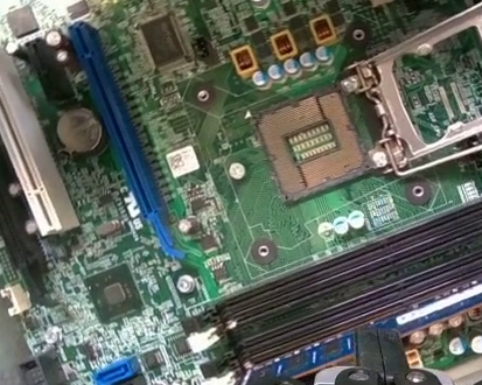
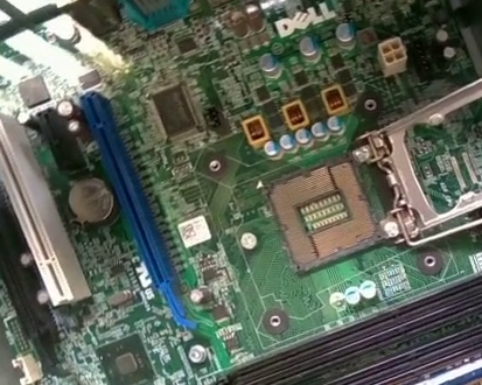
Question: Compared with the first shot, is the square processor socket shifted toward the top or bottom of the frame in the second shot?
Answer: bottom

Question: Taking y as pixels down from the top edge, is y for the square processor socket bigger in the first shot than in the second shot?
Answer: no

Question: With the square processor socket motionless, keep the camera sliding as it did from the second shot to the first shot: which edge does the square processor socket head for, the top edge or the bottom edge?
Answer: the top edge

